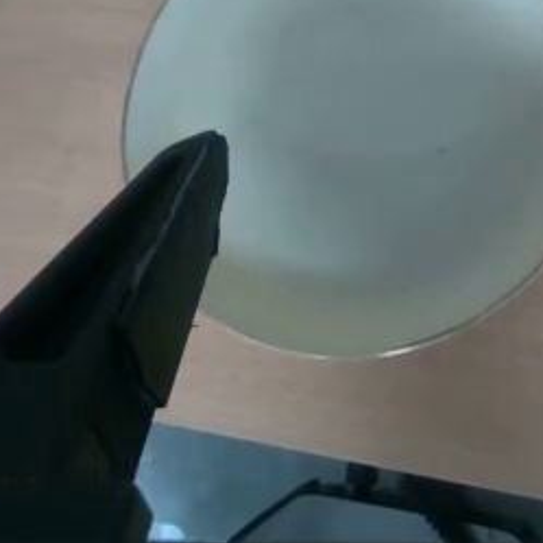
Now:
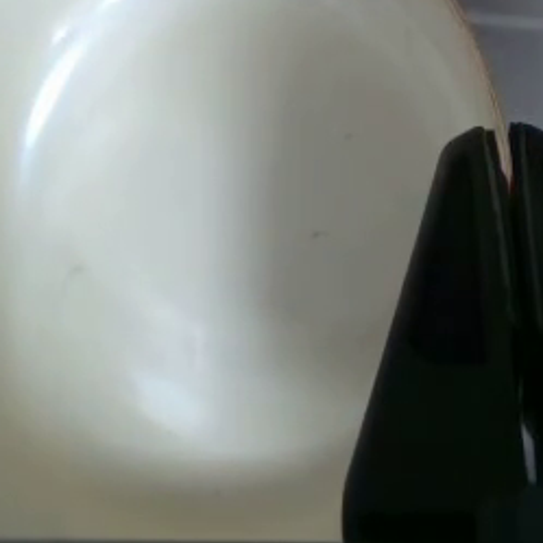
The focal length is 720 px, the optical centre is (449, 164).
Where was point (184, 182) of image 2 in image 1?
out of view
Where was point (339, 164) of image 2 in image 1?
out of view
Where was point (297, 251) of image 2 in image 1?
out of view
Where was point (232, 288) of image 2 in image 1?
out of view
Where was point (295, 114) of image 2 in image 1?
out of view
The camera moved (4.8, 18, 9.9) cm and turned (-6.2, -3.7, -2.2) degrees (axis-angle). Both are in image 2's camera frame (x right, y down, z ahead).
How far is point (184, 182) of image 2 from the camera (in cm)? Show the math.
In image 1: out of view, so can't triangulate
Depth ≈ 17.1 cm
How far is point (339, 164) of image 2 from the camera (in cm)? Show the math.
In image 1: out of view, so can't triangulate
Depth ≈ 16.1 cm
